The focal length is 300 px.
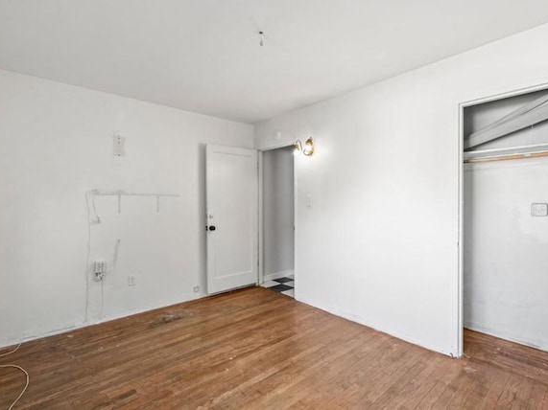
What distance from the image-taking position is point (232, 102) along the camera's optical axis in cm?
373

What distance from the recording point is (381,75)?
2.90 meters

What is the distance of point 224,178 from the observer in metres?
4.33

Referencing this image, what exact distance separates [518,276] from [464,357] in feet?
3.06

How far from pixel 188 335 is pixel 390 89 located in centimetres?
315

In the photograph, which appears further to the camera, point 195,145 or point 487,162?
point 195,145

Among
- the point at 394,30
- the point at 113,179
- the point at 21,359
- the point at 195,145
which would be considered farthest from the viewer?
the point at 195,145

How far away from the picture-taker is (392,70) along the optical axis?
2.80 metres

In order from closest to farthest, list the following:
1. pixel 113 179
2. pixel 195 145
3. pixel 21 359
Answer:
1. pixel 21 359
2. pixel 113 179
3. pixel 195 145

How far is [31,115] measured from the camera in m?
3.01

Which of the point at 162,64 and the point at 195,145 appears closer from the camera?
the point at 162,64

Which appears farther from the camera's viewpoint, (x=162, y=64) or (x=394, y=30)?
(x=162, y=64)

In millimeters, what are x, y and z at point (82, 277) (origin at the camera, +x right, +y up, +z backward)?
(-2035, -769, -3290)

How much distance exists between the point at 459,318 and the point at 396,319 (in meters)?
0.58

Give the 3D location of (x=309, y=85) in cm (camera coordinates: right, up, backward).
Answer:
(37, 125, -318)

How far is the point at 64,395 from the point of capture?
2.14m

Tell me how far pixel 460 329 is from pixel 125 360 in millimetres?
2819

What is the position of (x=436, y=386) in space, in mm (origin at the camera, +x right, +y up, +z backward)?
(1151, -1289, -2128)

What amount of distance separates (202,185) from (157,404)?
9.06 ft

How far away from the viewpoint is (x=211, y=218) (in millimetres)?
4189

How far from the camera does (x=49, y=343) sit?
2.93m

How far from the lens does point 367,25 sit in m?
2.09

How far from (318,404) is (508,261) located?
2.21m
